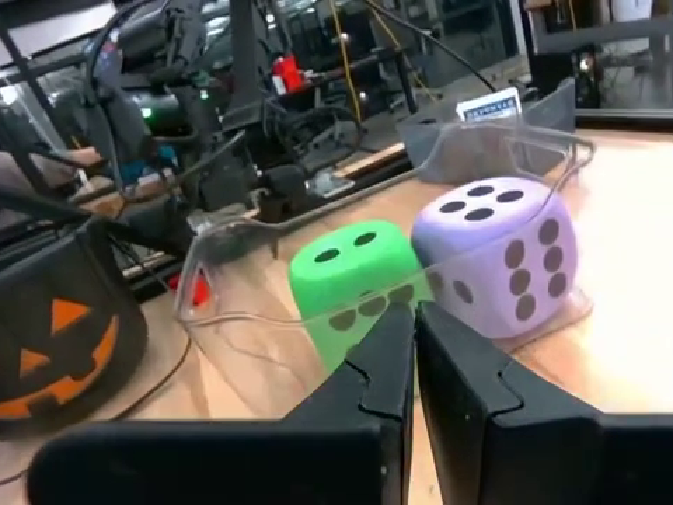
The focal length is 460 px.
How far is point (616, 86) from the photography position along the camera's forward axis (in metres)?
3.033

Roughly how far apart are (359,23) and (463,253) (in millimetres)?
4456

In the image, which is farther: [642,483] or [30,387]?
[30,387]

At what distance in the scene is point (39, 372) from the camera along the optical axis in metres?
0.364

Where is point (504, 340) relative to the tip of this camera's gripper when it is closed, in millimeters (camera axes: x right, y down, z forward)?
(84, 37, 168)

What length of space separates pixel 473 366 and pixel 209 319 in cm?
18.3

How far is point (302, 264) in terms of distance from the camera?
0.307 meters

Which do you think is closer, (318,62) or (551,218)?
(551,218)

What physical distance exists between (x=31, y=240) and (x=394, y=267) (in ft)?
1.293

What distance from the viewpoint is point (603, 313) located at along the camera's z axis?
276 millimetres

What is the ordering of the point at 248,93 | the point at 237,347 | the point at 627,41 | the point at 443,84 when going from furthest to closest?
the point at 443,84 → the point at 627,41 → the point at 248,93 → the point at 237,347

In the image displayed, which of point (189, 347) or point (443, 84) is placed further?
point (443, 84)

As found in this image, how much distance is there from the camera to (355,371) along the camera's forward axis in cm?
7.0

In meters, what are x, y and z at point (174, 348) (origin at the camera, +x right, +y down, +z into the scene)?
(-0.151, 0.091, 0.446)

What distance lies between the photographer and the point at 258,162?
1.872ft

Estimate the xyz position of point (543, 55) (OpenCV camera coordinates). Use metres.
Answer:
(1.440, -1.372, 3.018)

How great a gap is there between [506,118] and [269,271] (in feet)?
1.016

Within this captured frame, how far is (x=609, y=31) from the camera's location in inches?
106.77

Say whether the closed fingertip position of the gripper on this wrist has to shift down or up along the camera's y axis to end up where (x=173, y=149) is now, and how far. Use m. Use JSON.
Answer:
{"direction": "up", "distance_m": 0.119}

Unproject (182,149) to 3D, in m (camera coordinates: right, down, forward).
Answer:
(-0.151, -0.102, 0.465)

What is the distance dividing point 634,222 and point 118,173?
45.2cm

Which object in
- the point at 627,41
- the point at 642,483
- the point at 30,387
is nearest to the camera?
the point at 642,483

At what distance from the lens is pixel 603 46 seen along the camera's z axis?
2.841 metres

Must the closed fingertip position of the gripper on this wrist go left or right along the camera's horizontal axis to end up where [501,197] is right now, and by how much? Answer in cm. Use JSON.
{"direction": "right", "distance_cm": 8.5}

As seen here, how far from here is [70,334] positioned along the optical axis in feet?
1.216

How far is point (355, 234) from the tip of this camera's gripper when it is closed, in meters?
0.209

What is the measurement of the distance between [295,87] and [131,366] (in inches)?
132.00
